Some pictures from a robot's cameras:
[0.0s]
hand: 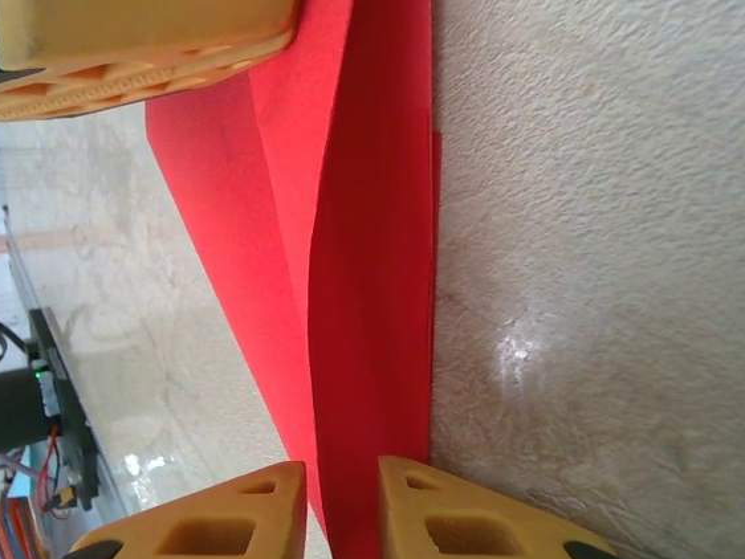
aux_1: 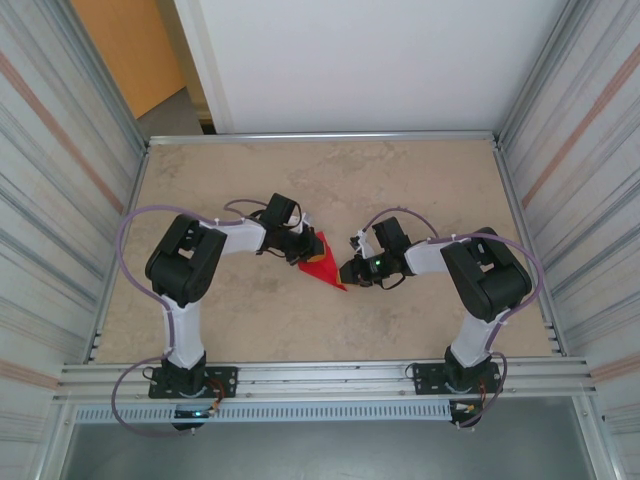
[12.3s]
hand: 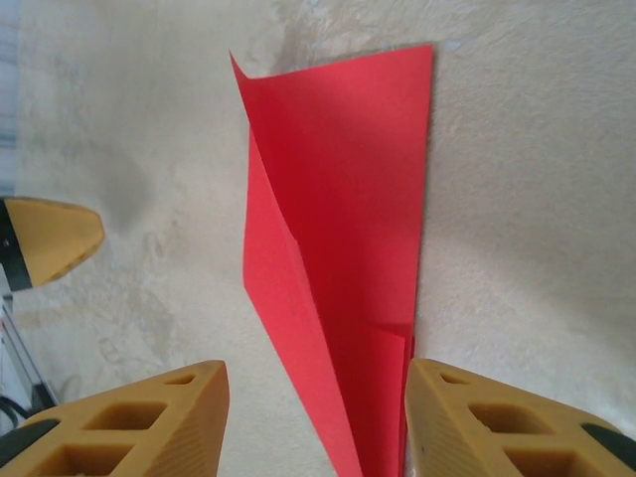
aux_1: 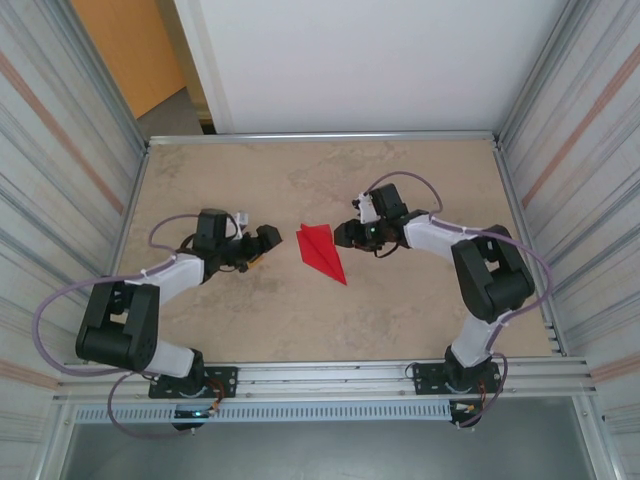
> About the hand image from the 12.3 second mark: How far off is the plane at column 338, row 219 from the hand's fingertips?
My estimate: 77mm.
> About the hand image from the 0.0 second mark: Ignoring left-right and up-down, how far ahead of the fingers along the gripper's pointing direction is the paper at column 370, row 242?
12mm from the fingertips.
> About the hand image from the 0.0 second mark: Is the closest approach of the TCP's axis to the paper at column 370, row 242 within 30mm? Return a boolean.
False
